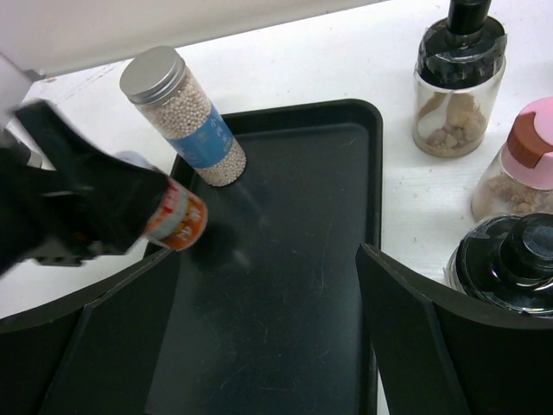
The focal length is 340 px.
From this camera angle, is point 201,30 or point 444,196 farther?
point 201,30

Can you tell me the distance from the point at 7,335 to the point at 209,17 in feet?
1.971

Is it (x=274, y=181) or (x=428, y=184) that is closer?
(x=428, y=184)

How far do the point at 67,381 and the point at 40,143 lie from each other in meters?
0.156

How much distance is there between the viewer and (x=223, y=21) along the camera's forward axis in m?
0.553

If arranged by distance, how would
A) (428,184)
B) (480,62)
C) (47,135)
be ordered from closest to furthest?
(47,135), (480,62), (428,184)

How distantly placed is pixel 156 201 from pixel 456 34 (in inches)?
9.89

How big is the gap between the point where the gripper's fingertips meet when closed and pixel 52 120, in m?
0.141

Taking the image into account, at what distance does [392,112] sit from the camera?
368mm

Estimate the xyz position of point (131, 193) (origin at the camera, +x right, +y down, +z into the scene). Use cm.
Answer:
(-10.4, -1.2, 24.2)

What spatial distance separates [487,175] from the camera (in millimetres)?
255

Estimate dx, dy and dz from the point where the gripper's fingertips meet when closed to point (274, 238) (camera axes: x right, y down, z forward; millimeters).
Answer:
(1, 9, 195)

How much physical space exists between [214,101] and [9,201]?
13.06 inches

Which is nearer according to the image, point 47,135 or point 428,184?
point 47,135

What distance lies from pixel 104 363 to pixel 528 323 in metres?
0.094

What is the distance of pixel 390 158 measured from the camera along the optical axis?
0.343m

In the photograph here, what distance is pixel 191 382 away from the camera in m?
0.304

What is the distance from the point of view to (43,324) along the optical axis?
68mm

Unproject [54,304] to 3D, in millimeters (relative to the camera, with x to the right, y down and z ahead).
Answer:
(-57, 24, 87)

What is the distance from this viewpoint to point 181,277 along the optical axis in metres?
0.359

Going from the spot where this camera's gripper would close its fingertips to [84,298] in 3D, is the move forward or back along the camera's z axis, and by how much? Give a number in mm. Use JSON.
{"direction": "back", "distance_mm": 60}

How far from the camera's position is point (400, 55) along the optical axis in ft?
1.320

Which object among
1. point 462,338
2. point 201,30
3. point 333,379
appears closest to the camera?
point 462,338

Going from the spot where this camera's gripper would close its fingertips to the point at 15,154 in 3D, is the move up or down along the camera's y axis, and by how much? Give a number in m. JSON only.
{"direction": "up", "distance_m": 0.050}

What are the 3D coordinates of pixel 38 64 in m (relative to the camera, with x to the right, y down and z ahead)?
(-0.501, -0.305, 0.701)

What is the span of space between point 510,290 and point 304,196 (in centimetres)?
21.9

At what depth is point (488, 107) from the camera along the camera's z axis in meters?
0.279
